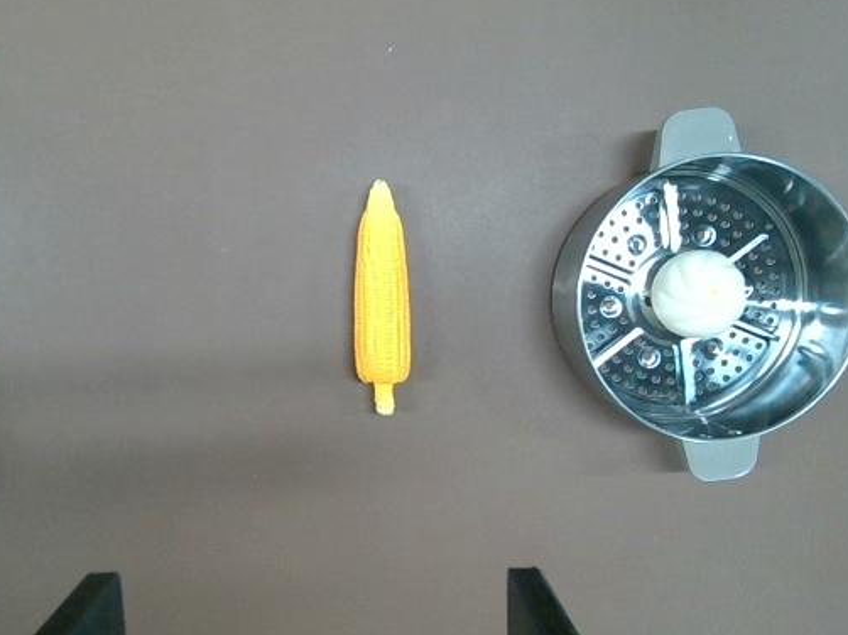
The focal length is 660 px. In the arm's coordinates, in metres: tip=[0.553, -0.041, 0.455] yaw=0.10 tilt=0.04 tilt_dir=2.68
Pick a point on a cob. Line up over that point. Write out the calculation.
Cob: at (385, 294)
Where the gripper would land: (362, 365)
Error right in the picture ≈ 0.021 m
Error up in the picture ≈ 0.063 m
Picture right, in the arm's axes = (cos(yaw), sin(yaw)) = (cos(0.10), sin(0.10)) = (0.995, 0.100)
Picture up, in the arm's axes = (-sin(yaw), cos(yaw)) = (-0.100, 0.995)
Move = error right × picture right + error up × picture up = 0.021 × (0.995, 0.100) + 0.063 × (-0.100, 0.995) = (0.015, 0.065) m
Target = tip + move = (0.553, -0.041) + (0.015, 0.065) = (0.568, 0.024) m
Length of the move = √(0.015² + 0.065²) = 0.067 m
Lined up before moving (within 0.02 m)? 0.067 ≥ 0.02, so no
